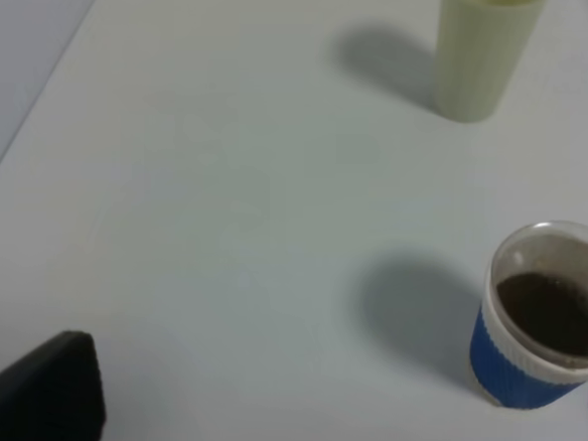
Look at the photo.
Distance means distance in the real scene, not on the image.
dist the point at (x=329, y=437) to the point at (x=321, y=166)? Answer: About 173 millimetres apart.
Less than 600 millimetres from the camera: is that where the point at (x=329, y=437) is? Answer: Yes.
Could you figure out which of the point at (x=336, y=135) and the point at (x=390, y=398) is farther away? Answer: The point at (x=336, y=135) lies farther out.
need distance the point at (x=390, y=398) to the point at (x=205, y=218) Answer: approx 149 millimetres
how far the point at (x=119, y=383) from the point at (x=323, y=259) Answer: Roughly 124 millimetres.
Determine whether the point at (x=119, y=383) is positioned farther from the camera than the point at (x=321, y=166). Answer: No.
